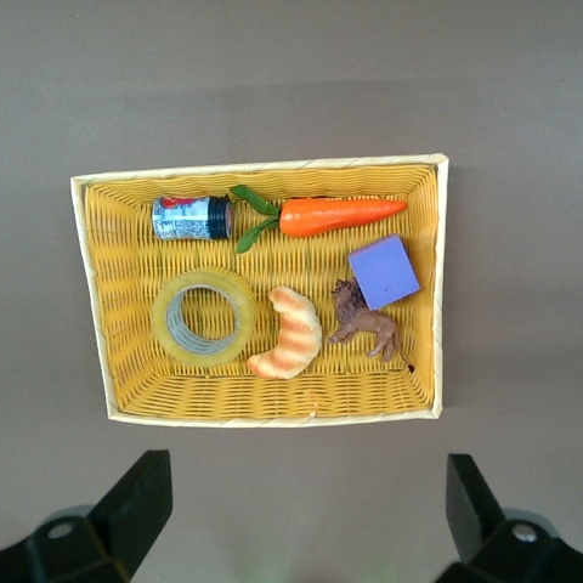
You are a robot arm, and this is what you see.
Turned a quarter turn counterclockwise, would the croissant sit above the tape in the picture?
yes

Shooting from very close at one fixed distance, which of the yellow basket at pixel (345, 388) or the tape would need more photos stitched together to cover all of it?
the yellow basket

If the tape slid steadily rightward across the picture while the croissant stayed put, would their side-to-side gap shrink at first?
yes

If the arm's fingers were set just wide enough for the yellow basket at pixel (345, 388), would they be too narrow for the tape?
no

